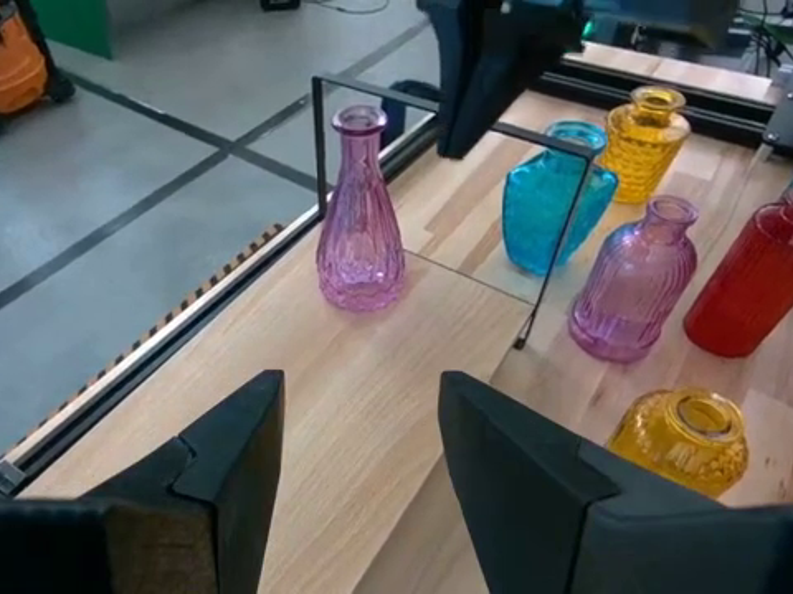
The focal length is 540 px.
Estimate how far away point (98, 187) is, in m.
2.113
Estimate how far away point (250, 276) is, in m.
0.487
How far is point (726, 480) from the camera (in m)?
0.276
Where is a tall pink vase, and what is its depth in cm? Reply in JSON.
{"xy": [359, 249], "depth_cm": 40.8}
